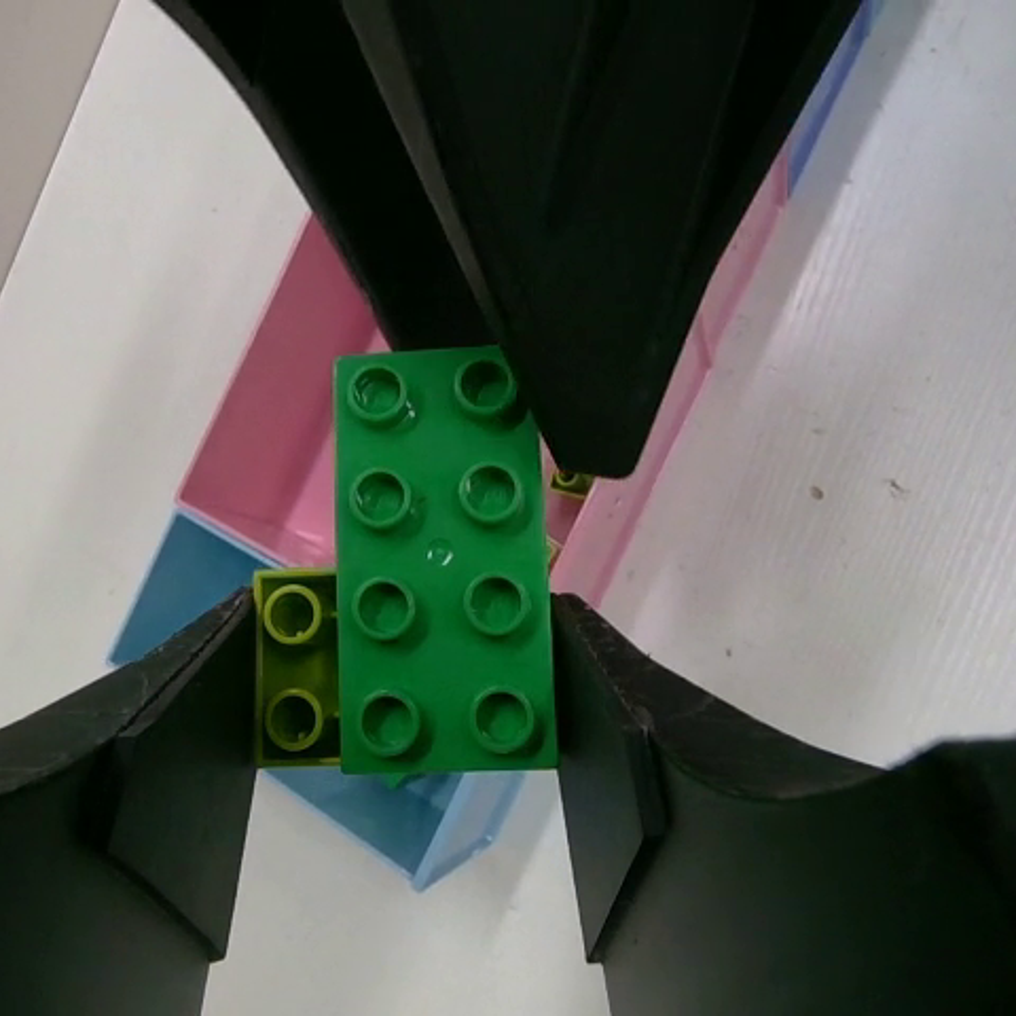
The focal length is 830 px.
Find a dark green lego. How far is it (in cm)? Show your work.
Position in the image: (443, 587)
Endpoints: (438, 352), (449, 769)
Span in the image = √((449 - 438)² + (769 - 352)²) = 417 px
True span ≈ 6.2 cm
Depth = focal length · true span / span in the image = 830 · 6.2 / 417 = 12.3 cm
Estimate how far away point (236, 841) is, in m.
0.12
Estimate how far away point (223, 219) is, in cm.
46.0
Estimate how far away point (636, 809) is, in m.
0.08
